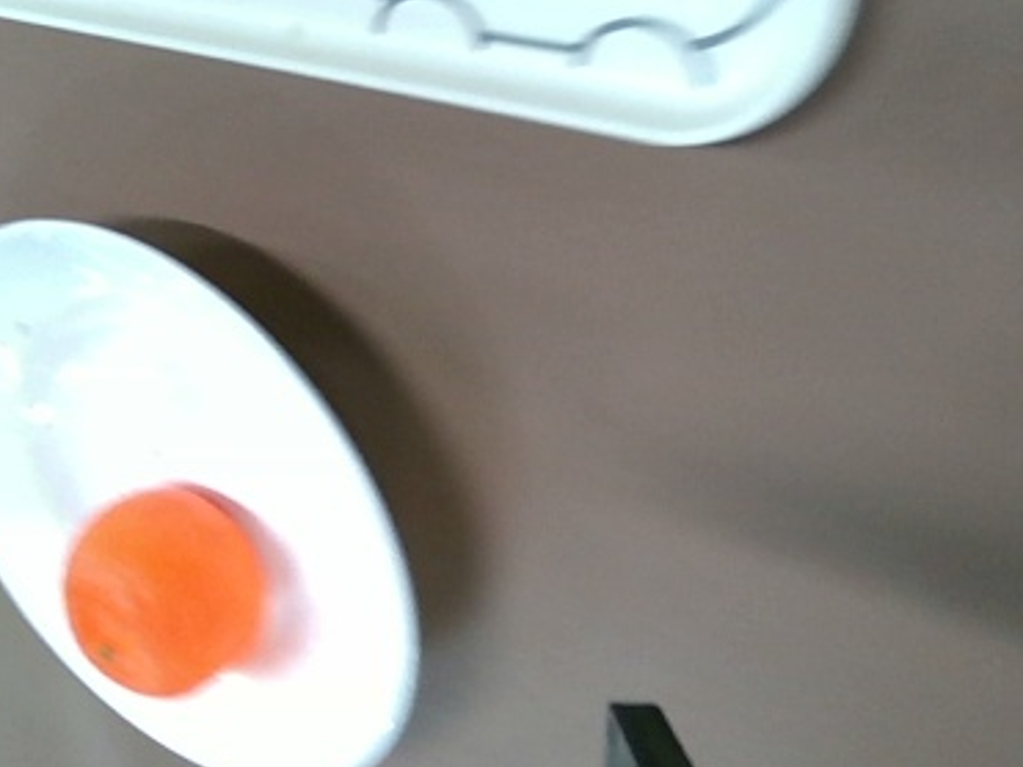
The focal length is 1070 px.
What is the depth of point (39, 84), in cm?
35.8
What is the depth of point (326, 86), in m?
0.293
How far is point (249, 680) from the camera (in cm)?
38.8
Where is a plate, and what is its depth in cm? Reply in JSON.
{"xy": [92, 373], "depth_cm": 38.3}
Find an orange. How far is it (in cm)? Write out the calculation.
Location: (164, 580)
Endpoints: (77, 641), (251, 540)
Size in the image = √((251 - 77)² + (641 - 540)²) = 201 px
Physical size ≈ 6.8 cm
Depth = focal length · physical size / size in the image = 1070 · 6.8 / 201 = 36.2 cm
